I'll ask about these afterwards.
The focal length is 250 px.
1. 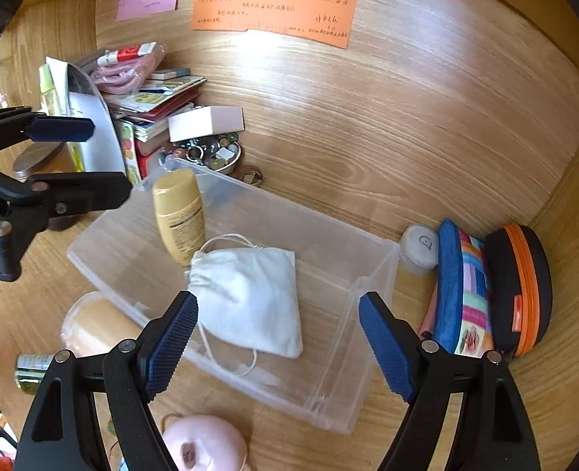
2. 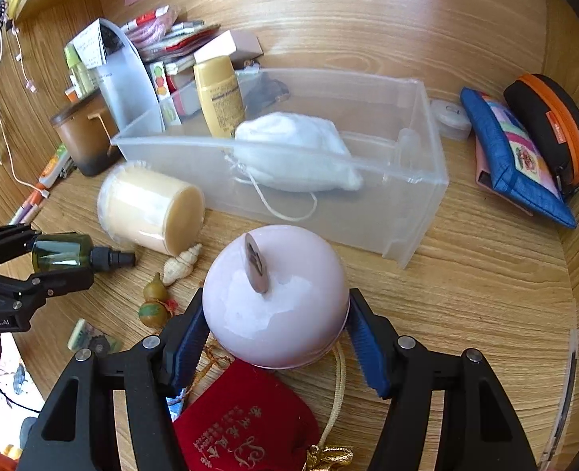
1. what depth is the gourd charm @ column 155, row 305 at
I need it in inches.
About 5.3 in.
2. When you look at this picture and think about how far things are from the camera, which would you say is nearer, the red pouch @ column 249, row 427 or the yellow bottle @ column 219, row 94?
The nearer one is the red pouch.
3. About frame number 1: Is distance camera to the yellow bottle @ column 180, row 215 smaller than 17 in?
yes
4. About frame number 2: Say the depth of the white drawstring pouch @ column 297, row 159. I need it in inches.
Around 4.8 in.
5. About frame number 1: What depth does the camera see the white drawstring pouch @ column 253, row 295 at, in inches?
I'd say 7.5 in.
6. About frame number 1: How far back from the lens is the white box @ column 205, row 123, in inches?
It's roughly 9.7 in from the lens.
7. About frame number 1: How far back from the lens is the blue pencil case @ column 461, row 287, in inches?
Close to 8.1 in.
